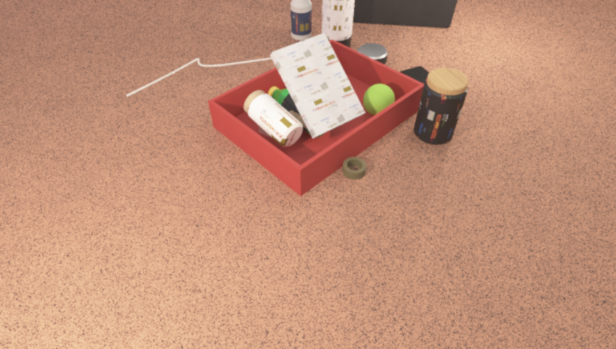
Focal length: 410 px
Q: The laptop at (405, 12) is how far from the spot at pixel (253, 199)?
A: 83.4 cm
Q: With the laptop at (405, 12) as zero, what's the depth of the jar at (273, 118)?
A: -43.1 cm
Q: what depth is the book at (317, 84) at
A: 87.8 cm
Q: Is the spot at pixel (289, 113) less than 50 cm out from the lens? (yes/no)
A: no
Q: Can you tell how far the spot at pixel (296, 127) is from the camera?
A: 84.7 cm
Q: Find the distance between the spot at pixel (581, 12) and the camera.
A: 138.2 cm
